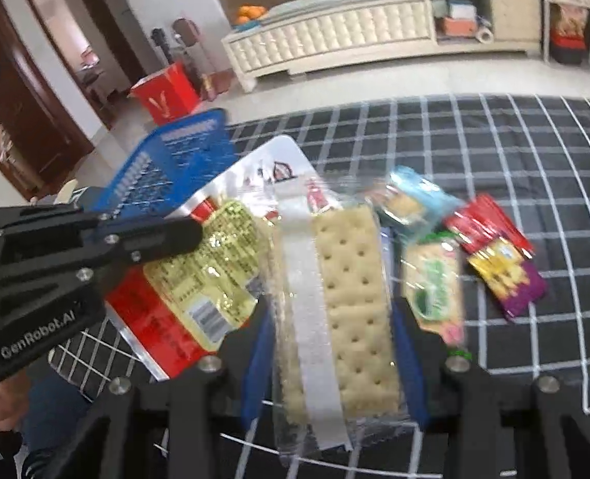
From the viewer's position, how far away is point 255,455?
23.8 centimetres

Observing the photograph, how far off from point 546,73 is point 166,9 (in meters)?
2.28

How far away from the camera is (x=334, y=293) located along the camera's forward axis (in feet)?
0.35

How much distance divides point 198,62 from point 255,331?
7.423ft

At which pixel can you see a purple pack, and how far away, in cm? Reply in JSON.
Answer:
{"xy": [512, 280], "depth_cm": 23.2}

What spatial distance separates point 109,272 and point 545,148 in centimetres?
45.8

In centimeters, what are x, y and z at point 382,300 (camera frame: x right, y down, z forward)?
(3.0, 2.1, 10.5)

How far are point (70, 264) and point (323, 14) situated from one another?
1.59m

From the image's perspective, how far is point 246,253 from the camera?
0.16 metres

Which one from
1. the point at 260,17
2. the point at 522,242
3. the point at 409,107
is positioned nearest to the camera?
the point at 522,242

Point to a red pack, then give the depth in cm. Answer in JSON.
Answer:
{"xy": [486, 223], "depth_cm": 27.7}

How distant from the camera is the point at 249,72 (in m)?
1.62

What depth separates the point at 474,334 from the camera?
9.15 inches

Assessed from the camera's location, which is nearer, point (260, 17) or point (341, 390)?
point (341, 390)

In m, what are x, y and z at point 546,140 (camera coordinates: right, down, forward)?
(0.332, -0.130, 0.307)

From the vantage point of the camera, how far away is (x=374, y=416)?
0.311 feet

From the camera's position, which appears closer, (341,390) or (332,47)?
(341,390)

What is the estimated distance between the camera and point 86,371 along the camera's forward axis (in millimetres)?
371

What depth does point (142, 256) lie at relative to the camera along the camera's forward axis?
0.13 m
